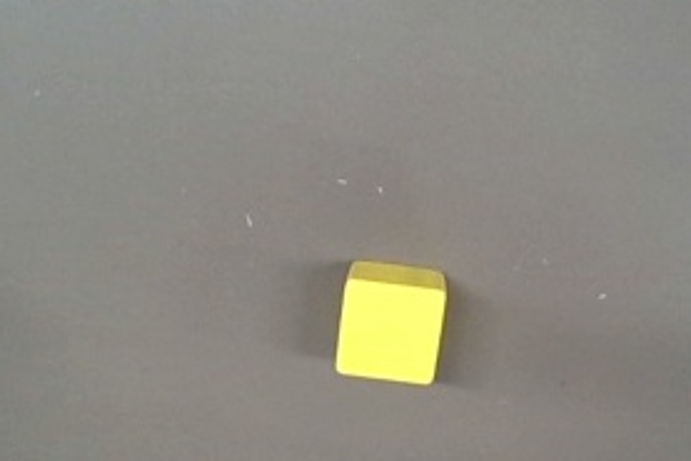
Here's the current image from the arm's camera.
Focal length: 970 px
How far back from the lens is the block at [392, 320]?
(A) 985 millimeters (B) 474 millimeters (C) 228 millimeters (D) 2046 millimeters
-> (B) 474 millimeters
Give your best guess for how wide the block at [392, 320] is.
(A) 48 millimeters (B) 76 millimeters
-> (A) 48 millimeters
